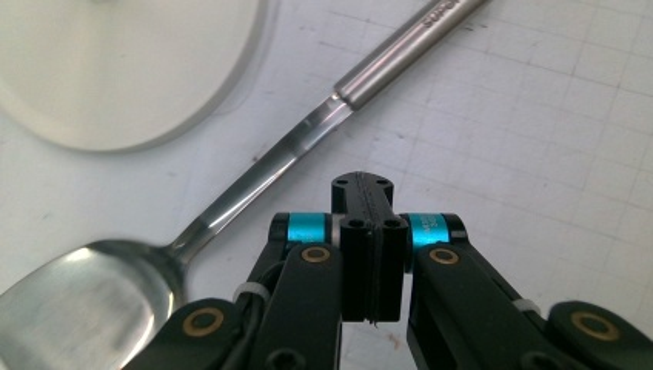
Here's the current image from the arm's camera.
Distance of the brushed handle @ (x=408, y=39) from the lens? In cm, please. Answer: 18.9 centimetres.
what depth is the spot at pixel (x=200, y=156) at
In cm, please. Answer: 21.5 centimetres.
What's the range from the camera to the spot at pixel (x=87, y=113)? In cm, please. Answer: 21.2 centimetres.
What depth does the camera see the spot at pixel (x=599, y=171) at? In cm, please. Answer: 18.3 centimetres.
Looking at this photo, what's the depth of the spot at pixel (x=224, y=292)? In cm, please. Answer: 21.7 centimetres.
